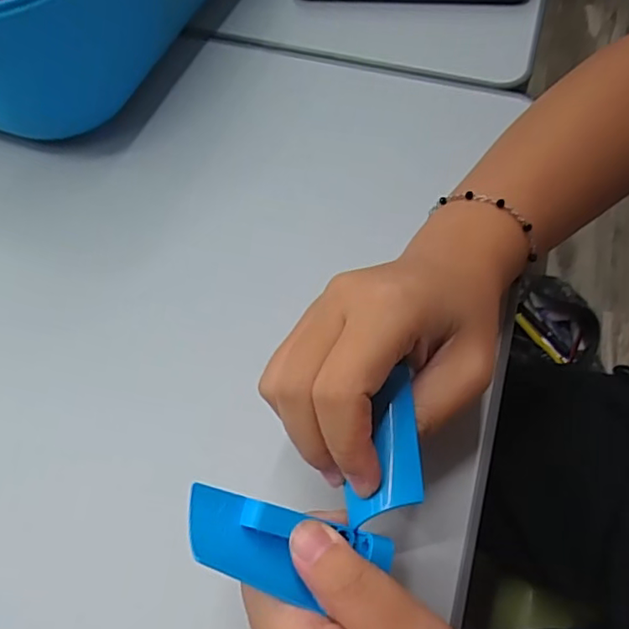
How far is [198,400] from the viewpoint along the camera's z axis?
58.2 cm

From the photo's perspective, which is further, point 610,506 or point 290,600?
point 610,506

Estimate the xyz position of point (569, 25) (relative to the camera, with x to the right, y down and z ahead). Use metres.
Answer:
(0.574, -0.643, 1.295)

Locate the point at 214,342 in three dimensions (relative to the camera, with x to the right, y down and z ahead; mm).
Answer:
(-96, 29, 559)

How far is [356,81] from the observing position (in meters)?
0.39

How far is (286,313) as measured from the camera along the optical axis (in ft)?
1.80

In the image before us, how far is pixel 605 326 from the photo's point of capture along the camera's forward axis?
3.119ft

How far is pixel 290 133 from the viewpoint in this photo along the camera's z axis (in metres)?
0.43

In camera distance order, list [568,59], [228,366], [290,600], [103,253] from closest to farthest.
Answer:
[290,600] → [103,253] → [228,366] → [568,59]

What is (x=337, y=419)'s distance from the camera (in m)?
0.18

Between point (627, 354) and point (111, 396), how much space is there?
80.0 cm

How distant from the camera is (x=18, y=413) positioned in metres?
0.53

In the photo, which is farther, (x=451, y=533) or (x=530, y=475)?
(x=530, y=475)

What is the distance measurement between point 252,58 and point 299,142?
6.7 centimetres

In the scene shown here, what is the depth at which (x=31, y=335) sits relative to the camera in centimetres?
50.9

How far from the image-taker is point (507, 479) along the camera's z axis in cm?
43.5

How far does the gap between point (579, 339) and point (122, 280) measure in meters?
0.64

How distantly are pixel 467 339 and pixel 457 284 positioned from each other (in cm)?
2.3

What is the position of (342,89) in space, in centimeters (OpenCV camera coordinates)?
(2.0, -15.3, 39.9)

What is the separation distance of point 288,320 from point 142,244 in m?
0.15

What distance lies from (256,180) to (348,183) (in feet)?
0.24

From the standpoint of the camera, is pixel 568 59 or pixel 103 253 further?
pixel 568 59

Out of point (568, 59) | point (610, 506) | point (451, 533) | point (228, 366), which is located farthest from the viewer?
point (568, 59)
